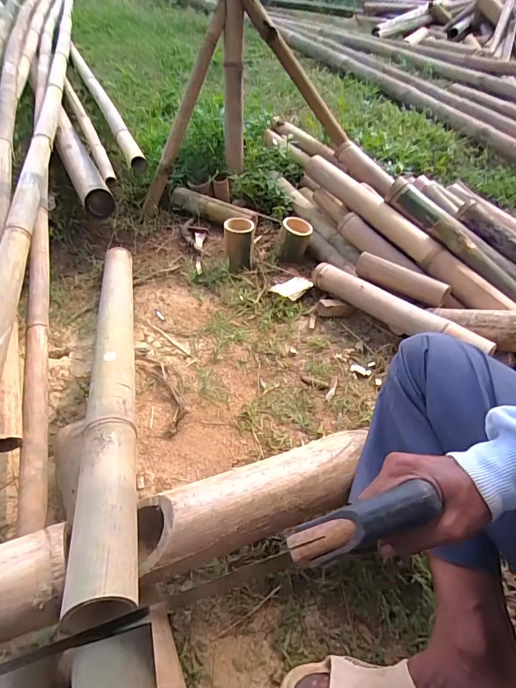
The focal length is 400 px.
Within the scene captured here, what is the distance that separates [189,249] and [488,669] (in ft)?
3.361

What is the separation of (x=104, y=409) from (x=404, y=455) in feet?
1.232

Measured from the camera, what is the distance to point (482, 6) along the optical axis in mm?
1952

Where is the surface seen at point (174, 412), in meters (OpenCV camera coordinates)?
(-0.153, 0.125, 0.737)

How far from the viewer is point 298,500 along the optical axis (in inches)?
19.81

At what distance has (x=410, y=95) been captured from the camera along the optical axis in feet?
5.382

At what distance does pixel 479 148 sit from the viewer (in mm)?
1426

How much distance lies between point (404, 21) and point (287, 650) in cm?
277.7

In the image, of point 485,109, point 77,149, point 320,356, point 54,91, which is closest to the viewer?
point 320,356

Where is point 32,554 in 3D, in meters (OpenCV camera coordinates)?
(-0.218, 0.203, 0.390)

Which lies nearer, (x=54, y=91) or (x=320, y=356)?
(x=320, y=356)

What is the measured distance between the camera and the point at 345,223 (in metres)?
1.033

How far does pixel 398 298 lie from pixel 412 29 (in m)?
2.032

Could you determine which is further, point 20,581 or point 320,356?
point 320,356

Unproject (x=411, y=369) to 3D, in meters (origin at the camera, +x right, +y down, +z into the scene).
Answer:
(0.209, 0.035, 0.547)

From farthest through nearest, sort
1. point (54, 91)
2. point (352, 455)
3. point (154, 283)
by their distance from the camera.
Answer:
point (54, 91) → point (154, 283) → point (352, 455)

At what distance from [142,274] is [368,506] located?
88.3 cm

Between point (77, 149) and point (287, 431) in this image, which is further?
point (77, 149)

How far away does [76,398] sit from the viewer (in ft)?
2.398

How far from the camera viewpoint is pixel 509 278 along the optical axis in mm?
893

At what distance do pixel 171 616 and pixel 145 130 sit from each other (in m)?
1.400

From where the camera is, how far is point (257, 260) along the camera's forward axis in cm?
109.3

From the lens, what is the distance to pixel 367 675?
17.38 inches
